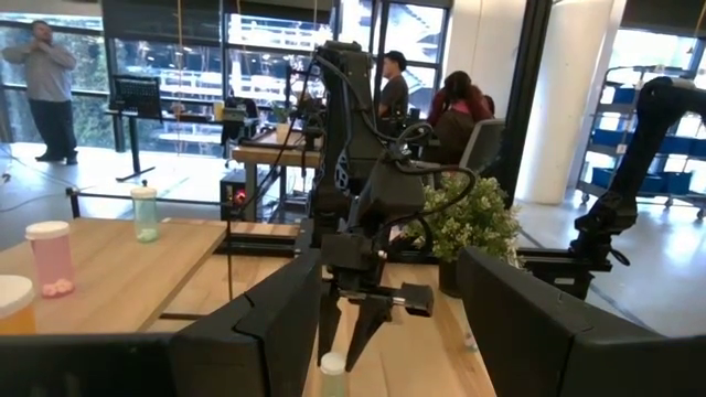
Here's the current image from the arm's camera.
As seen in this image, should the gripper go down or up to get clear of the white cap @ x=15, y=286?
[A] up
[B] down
[A]
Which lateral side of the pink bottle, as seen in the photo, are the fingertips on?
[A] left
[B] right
[B]
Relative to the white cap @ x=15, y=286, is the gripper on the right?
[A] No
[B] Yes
[B]
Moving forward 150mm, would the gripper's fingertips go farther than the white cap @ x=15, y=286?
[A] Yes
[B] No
[A]
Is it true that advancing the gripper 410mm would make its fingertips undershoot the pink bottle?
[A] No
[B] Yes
[A]
